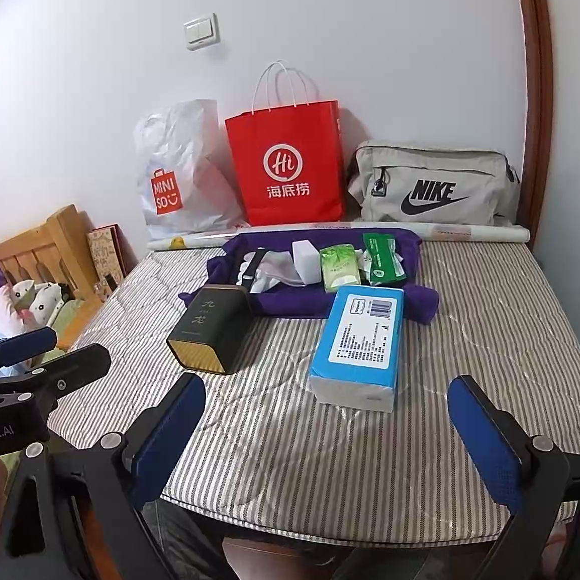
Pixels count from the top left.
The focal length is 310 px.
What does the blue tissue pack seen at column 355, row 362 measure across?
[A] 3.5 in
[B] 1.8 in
[A]

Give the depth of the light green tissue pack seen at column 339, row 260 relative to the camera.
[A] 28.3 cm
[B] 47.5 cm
[B]

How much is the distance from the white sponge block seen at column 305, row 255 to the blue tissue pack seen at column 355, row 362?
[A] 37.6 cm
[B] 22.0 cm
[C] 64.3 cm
[B]

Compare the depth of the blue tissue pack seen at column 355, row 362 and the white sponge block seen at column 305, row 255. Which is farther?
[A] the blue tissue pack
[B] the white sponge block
[B]

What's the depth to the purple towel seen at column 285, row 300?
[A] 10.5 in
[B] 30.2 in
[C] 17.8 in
[C]

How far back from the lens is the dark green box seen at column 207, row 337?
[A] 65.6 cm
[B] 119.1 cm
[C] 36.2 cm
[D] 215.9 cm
[C]

